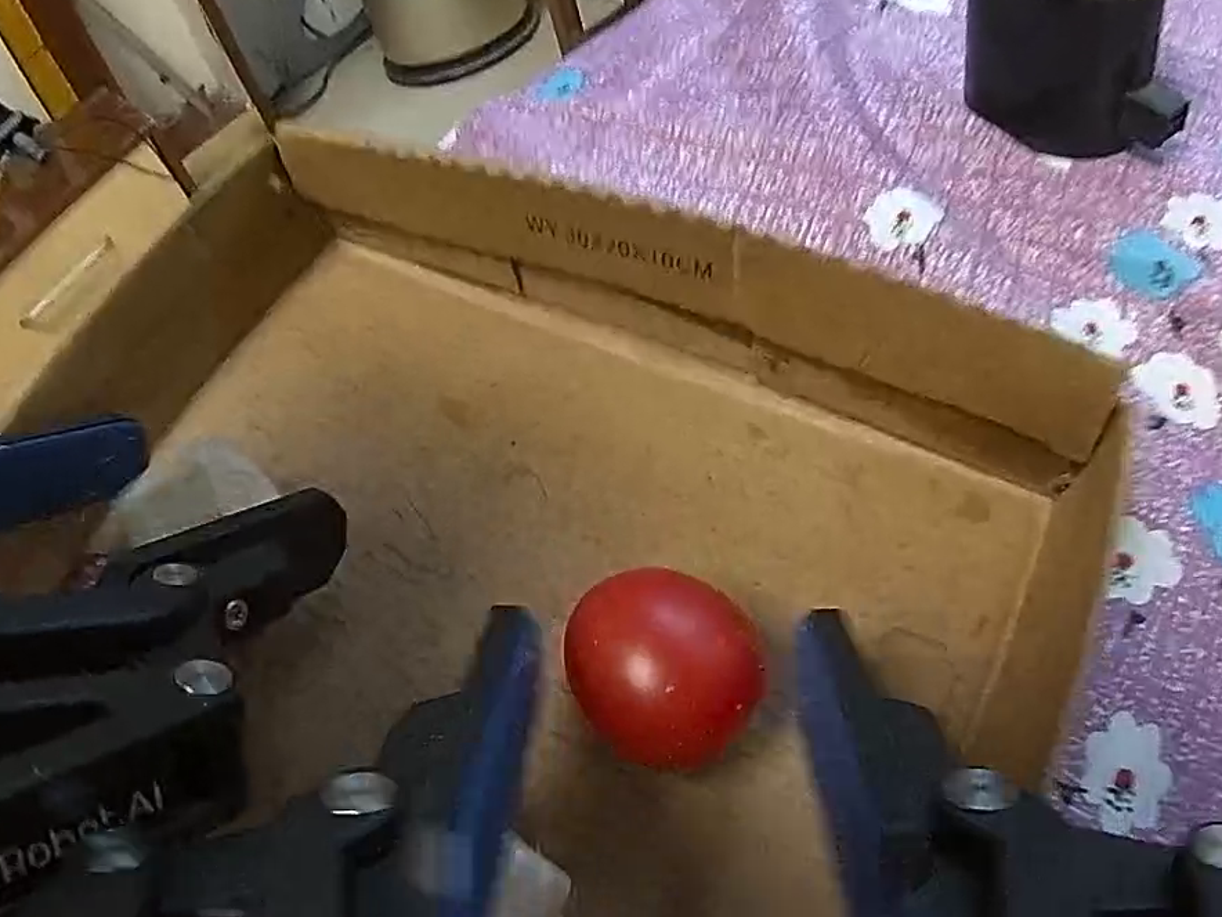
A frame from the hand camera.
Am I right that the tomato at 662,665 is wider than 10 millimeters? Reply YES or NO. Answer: YES
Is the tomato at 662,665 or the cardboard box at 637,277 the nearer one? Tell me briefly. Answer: I'd say the tomato.
